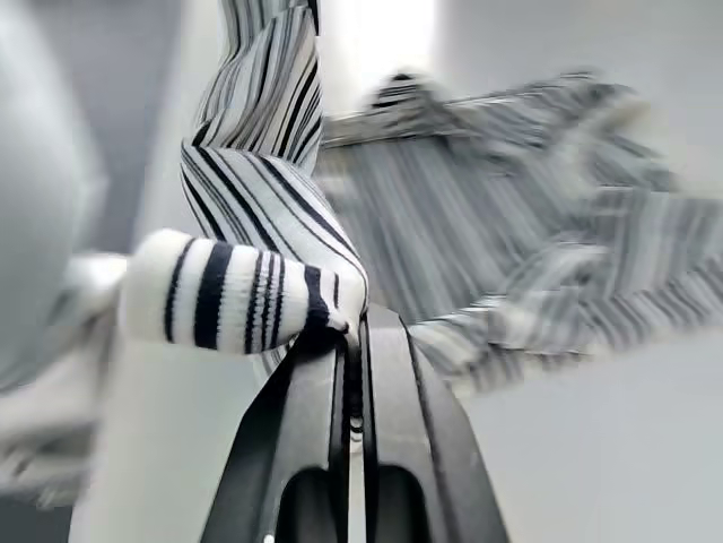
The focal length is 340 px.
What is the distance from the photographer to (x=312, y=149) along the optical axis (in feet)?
0.488

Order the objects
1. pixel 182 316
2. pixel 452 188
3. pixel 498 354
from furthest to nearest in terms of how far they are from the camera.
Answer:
1. pixel 452 188
2. pixel 498 354
3. pixel 182 316

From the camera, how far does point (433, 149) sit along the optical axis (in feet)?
0.927

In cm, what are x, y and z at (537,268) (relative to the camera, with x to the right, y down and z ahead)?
(11.0, -1.3, 21.4)

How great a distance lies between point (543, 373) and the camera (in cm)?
18.0

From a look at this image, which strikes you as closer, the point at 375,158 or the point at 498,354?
the point at 498,354

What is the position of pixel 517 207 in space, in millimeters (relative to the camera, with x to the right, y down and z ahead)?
(114, -60, 249)

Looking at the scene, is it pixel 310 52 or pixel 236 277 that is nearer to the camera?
pixel 236 277

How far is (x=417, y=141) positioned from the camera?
288mm

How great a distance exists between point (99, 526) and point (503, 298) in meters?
0.230

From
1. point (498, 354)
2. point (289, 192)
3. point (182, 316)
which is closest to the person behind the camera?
point (182, 316)

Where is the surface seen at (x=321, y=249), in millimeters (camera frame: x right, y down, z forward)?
(-11, -12, 101)

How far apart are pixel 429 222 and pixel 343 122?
0.400 feet

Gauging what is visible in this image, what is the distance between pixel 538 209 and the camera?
0.807 ft

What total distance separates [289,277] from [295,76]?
10.7 cm

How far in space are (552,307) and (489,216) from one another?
8.1cm

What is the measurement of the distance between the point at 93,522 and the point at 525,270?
26.0 cm

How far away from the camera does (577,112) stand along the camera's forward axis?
0.973ft

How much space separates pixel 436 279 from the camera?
0.708 ft

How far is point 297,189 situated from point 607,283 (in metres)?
0.190

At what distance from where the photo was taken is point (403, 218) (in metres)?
0.240

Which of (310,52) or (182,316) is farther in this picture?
(310,52)

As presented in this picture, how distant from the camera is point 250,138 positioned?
136mm
